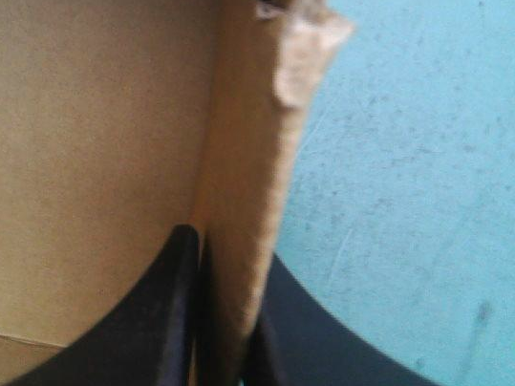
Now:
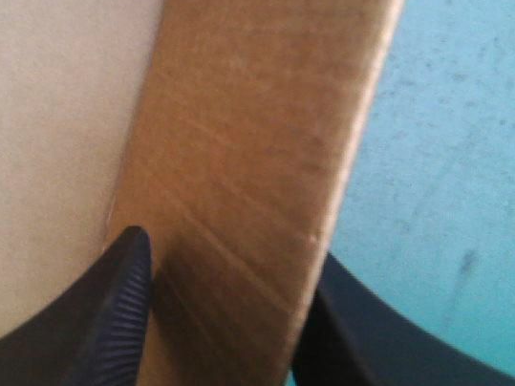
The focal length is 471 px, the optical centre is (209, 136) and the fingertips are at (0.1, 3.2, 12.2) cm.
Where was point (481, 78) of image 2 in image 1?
[488, 150]
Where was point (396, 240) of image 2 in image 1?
[418, 285]
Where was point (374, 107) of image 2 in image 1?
[396, 168]
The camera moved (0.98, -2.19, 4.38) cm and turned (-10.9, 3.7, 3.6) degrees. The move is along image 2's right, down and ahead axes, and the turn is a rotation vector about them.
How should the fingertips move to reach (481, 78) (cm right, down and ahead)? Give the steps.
Same point in image 1: (488, 150)
Lens distortion: small
Without the rotation = (488, 150) rotated by (10.9, -3.7, -3.6) degrees = (450, 44)
Shift in y = 44 − 78 = -34 px
Pixels from centre = 44 − 136 = -92 px
Depth = (focal length × move down − pixels from centre × move ahead) / shift = (471 × (-2.19) − (-92) × 4.38) / (-34) = (-1031.49 − (-402.96)) / (-34) = -628.53 / (-34) = 18.5 cm
Right of the camera = (x − centre x) × depth / focal length = (481 − 209) × 18.5 / 471 = 10.7 cm
Down from the camera = (y − centre y) × depth / focal length = (78 − 136) × 18.5 / 471 = -2.3 cm
From the fingertips = (right, down, depth) − fingertips = (10.7, -2.3, 18.5) − (0.1, 3.2, 12.2) = (10.6, -5.5, 6.3) cm
If I closed now, would that point be between the fingertips? no
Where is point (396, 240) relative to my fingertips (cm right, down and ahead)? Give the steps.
Same point in image 1: (418, 285)
Lens distortion: small
Without the rotation = (418, 285) rotated by (10.9, -3.7, -3.6) degrees = (381, 177)
Shift in y = 177 − 240 = -63 px
Pixels from centre = 177 − 136 = 41 px
Depth = (focal length × move down − pixels from centre × move ahead) / shift = (471 × (-2.19) − 41 × 4.38) / (-63) = (-1031.49 − 179.58) / (-63) = -1211.07 / (-63) = 19.2 cm
Right of the camera = (x − centre x) × depth / focal length = (396 − 209) × 19.2 / 471 = 7.6 cm
Down from the camera = (y − centre y) × depth / focal length = (240 − 136) × 19.2 / 471 = 4.2 cm
From the fingertips = (right, down, depth) − fingertips = (7.6, 4.2, 19.2) − (0.1, 3.2, 12.2) = (7.5, 1.0, 7.0) cm
If I closed now, would that point be between the fingertips? no
